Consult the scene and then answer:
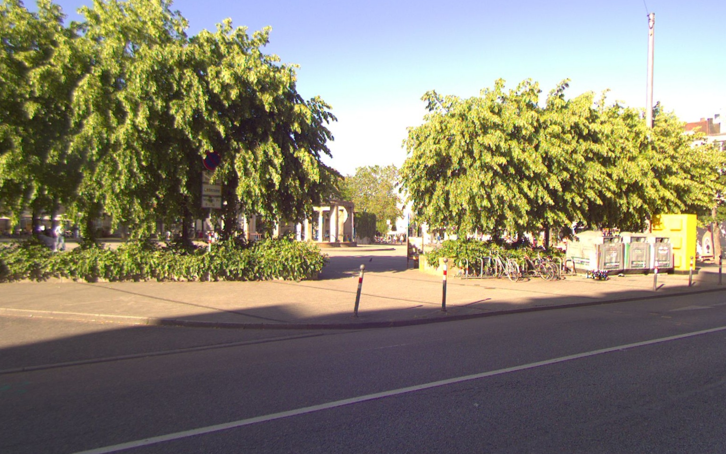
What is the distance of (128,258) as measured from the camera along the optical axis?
43.0 feet

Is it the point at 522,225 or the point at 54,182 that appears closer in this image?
the point at 54,182

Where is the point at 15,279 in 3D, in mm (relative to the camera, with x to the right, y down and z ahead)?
(-9188, 1324, 12610)

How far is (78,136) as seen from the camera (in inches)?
454

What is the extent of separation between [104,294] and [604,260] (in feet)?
52.3

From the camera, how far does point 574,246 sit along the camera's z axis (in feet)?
56.6

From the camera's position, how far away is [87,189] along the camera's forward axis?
12557 millimetres

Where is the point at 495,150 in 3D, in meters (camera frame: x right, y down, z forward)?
(4.57, -2.52, 15.74)

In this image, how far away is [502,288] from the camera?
1249 cm

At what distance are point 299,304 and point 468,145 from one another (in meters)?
8.89

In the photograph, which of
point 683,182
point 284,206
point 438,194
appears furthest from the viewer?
point 683,182

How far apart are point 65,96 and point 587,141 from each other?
17.1 m

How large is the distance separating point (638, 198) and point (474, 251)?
26.0 ft

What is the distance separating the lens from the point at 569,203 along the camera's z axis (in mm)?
17686

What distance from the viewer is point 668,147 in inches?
804

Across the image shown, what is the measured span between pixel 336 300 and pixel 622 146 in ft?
46.4

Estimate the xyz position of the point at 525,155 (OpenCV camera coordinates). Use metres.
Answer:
(5.53, -2.35, 15.50)

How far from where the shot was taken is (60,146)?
12380 millimetres

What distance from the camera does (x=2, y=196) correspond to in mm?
12516

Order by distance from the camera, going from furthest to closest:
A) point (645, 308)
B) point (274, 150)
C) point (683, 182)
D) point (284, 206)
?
point (683, 182), point (284, 206), point (274, 150), point (645, 308)

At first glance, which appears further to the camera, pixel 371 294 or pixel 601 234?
pixel 601 234

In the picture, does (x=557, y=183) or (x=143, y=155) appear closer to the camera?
(x=143, y=155)

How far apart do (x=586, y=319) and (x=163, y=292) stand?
30.0 feet
